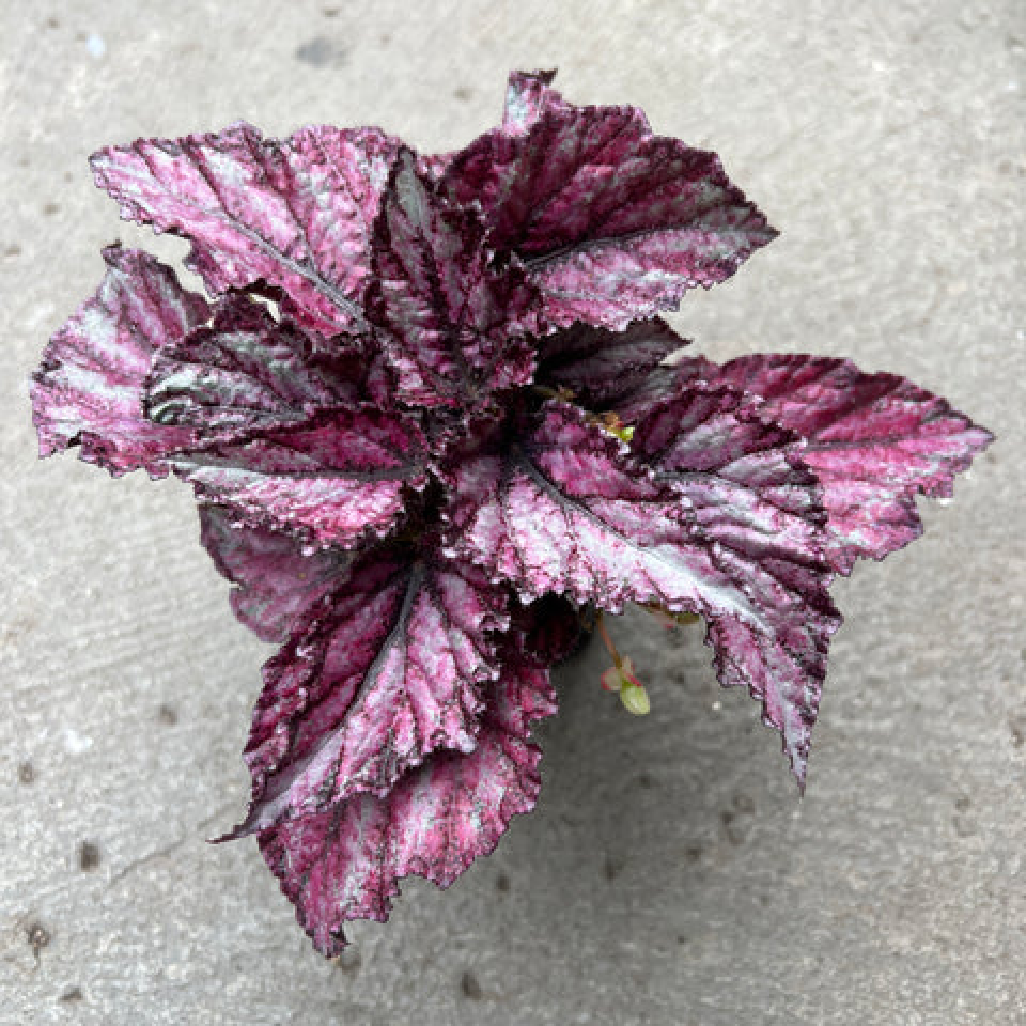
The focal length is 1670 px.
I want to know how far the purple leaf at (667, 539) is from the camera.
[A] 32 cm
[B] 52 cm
[B]
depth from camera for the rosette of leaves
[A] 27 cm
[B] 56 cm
[B]
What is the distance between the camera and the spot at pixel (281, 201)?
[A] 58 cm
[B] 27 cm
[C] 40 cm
[A]
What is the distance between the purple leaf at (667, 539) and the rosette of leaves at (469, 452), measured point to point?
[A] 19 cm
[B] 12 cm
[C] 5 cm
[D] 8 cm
[D]
